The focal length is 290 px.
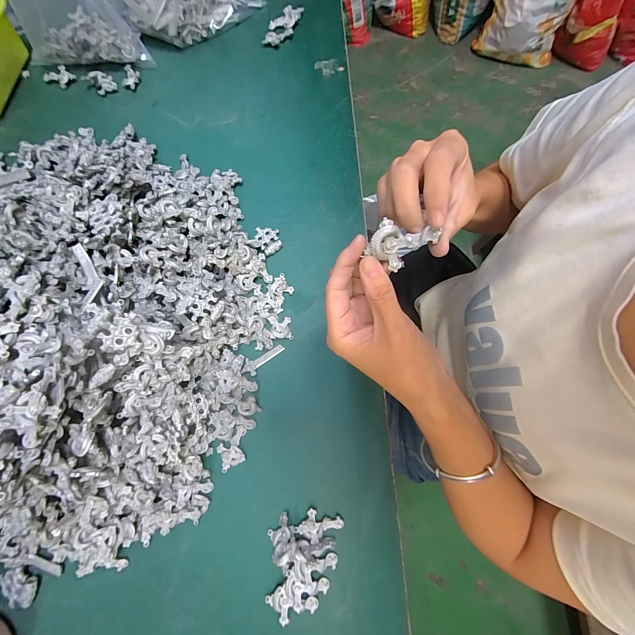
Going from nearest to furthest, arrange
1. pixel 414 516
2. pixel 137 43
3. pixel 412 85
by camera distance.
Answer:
pixel 137 43 → pixel 414 516 → pixel 412 85

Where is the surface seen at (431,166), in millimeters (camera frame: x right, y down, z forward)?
(67, -88, 170)

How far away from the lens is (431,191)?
0.562ft

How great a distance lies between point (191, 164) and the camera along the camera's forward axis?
1.384 ft

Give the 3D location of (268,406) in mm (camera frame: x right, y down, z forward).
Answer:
(-59, 107, 349)

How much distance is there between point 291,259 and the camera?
0.390 metres

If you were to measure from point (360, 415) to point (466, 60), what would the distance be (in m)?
1.891

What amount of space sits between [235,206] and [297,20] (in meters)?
0.348

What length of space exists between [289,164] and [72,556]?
21.09 inches

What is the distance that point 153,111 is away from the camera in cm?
45.6

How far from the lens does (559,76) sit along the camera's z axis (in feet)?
4.599

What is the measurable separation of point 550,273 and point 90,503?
18.28 inches

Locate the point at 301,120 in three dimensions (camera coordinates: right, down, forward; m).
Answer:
(-0.025, -0.300, 0.442)

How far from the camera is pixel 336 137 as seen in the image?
43.2 centimetres

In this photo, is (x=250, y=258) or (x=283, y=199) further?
(x=283, y=199)

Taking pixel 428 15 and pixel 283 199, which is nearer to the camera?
pixel 283 199

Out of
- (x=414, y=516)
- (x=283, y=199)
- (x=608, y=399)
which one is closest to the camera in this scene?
(x=608, y=399)

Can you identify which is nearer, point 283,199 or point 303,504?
point 303,504

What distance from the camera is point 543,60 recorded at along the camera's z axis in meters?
1.396

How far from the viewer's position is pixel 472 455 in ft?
0.750

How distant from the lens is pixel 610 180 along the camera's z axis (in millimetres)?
184

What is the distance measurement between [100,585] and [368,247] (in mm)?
444

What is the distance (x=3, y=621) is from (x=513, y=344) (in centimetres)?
57.4
